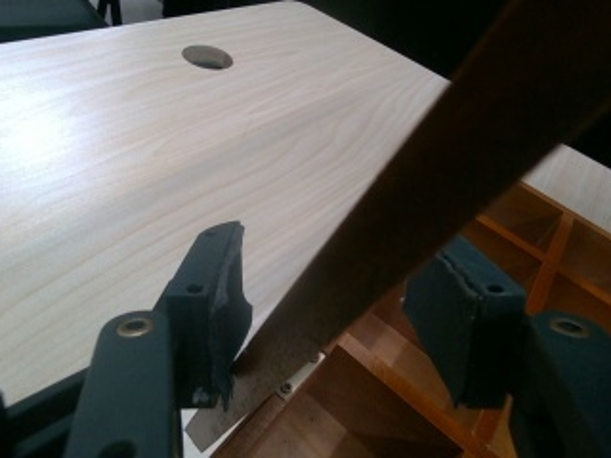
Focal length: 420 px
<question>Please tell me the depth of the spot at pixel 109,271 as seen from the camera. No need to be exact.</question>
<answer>21cm</answer>
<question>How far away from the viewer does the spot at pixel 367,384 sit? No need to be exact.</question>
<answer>16cm</answer>
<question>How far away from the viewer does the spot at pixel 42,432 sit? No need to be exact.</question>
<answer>6cm</answer>
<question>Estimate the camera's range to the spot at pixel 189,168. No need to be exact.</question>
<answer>28cm</answer>
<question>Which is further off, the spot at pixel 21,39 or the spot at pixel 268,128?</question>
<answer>the spot at pixel 21,39</answer>
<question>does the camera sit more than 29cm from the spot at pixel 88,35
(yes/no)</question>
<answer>yes</answer>
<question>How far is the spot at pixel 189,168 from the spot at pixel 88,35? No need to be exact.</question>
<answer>20cm</answer>
